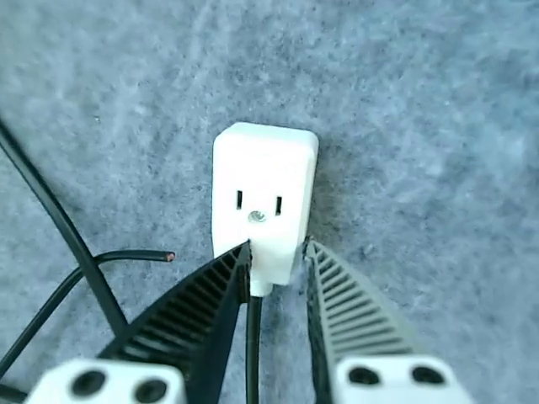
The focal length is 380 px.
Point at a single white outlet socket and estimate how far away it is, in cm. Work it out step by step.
Position in the image: (263, 189)
Edge pixels: (212, 200), (308, 213)
Size in the image = sqrt((308 - 212)^2 + (213 - 200)^2) = 97 px
Actual size ≈ 3.1 cm
Depth = focal length * actual size / size in the image = 380 * 3.1 / 97 = 12.1 cm
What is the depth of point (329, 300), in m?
0.097
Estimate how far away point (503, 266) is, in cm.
12.8
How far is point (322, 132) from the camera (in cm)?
12.3
